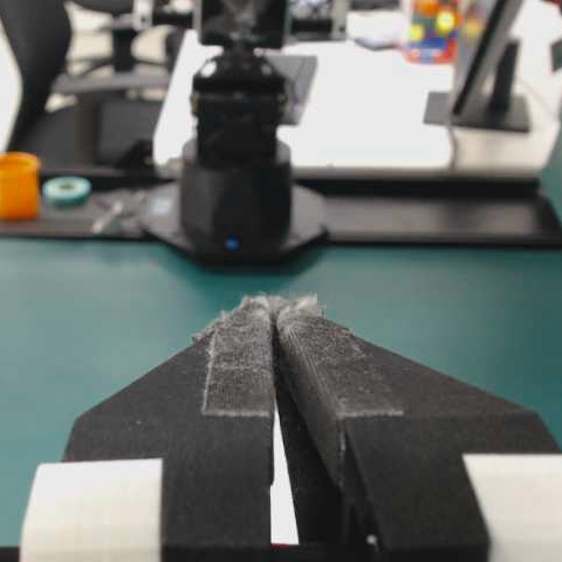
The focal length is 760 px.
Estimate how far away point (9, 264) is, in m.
0.778
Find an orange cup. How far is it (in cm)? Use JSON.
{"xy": [12, 184], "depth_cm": 85.6}
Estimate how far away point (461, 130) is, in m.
1.159
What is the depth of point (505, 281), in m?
0.781
